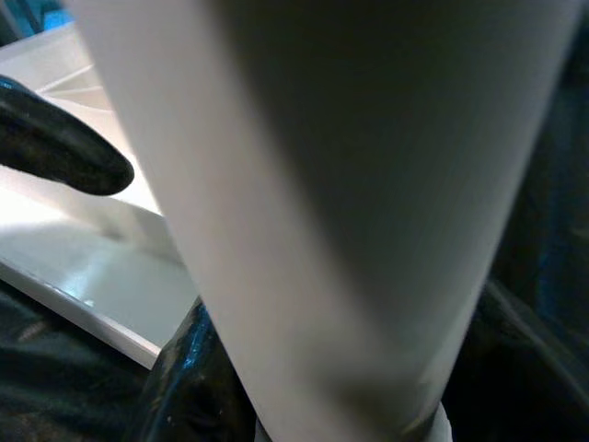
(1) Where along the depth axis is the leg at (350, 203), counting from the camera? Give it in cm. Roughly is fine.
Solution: about 5 centimetres
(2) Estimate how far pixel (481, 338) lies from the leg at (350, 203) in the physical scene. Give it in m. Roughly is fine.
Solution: about 0.03 metres
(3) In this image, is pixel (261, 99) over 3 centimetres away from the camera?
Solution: yes
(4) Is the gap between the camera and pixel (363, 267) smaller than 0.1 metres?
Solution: yes
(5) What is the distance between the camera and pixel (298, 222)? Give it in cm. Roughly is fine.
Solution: about 5 centimetres
